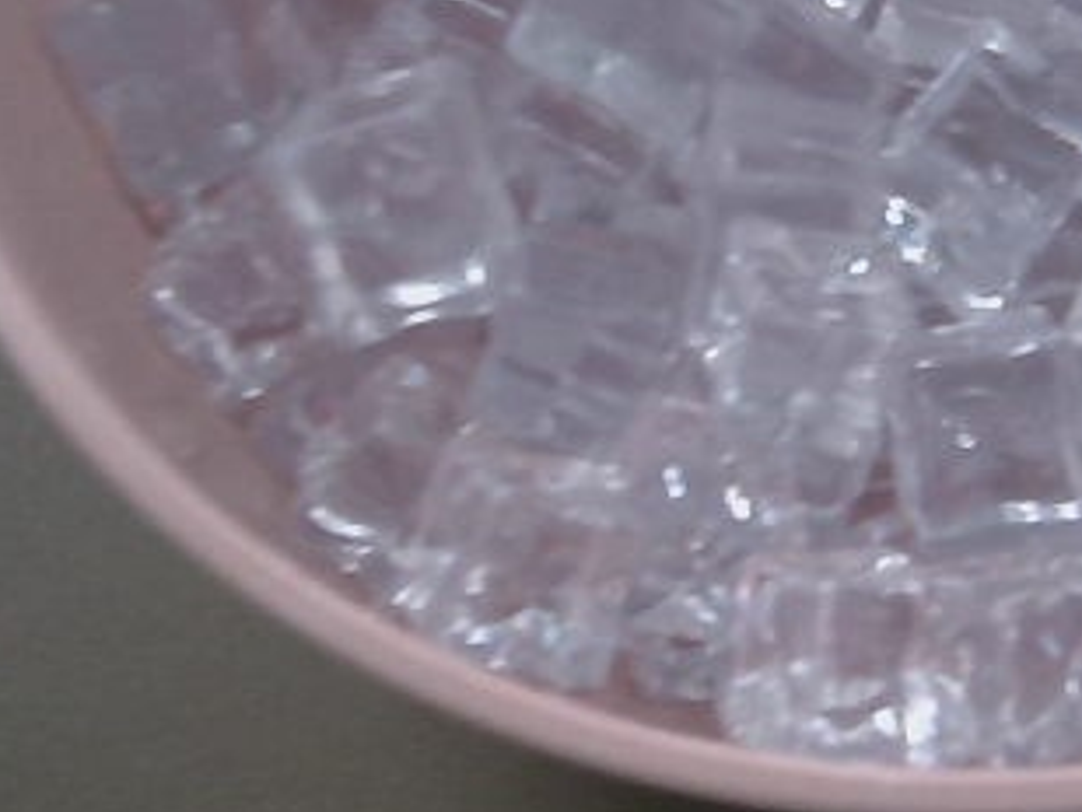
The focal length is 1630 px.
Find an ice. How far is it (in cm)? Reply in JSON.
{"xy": [519, 544], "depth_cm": 17.1}
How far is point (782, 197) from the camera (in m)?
0.192
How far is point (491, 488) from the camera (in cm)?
17.2
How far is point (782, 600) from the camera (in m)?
0.166
